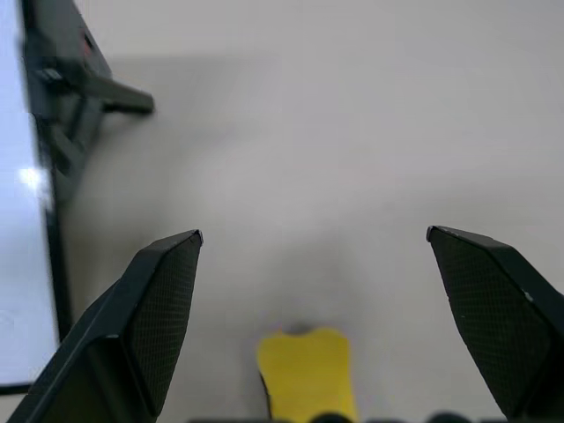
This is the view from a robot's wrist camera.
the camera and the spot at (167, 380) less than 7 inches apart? Yes.
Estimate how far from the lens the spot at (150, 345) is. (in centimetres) 6.5 centimetres.
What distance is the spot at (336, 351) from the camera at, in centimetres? 14.4 centimetres.
